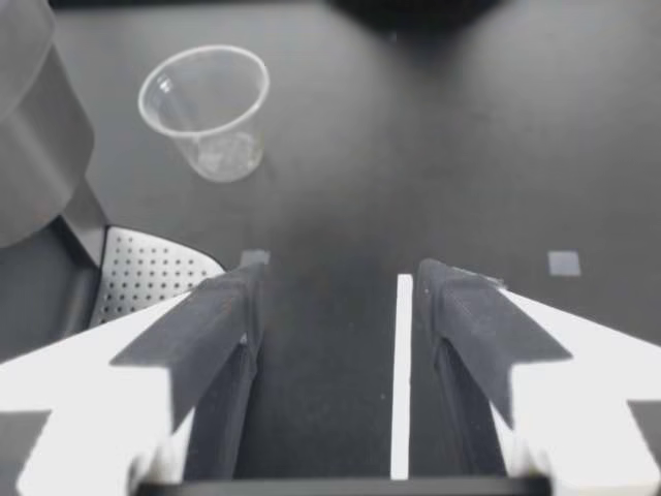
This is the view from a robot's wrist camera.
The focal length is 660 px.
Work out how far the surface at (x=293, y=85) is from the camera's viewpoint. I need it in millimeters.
I'd say 560 mm.
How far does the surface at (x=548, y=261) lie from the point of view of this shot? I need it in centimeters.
It's 44.4 cm away.
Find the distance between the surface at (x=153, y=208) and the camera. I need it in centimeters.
It's roughly 50.2 cm from the lens.
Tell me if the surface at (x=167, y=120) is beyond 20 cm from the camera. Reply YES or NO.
YES.
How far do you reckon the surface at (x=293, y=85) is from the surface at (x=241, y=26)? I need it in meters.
Around 0.099 m.
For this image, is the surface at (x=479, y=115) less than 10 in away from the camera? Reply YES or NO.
NO.
